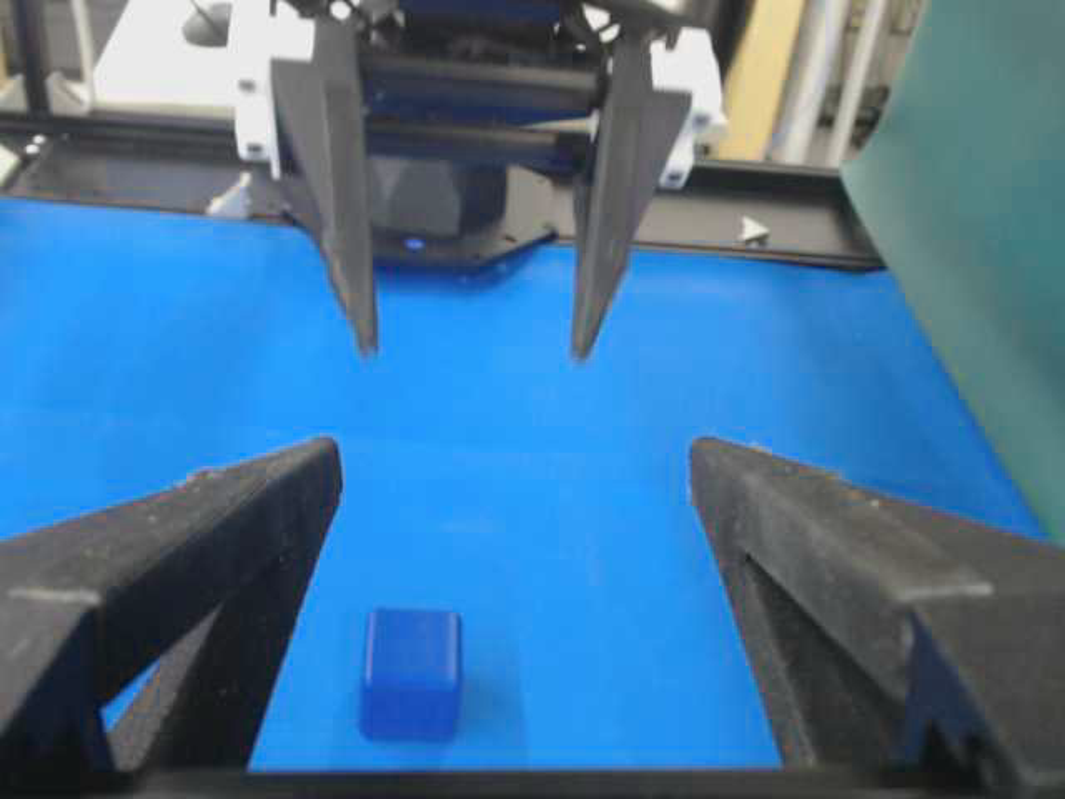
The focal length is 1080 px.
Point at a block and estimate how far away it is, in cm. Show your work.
Pixel: (410, 673)
Endpoints: (363, 675), (461, 675)
Span in the image = 461 − 363 = 98 px
Real span ≈ 3.8 cm
Depth = focal length × real span ÷ span in the image = 1080 × 3.8 ÷ 98 = 41.9 cm
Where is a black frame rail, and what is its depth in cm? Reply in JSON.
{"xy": [801, 233], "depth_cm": 88.1}
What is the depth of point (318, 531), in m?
0.15
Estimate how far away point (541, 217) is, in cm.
81.2
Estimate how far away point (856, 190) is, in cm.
92.4
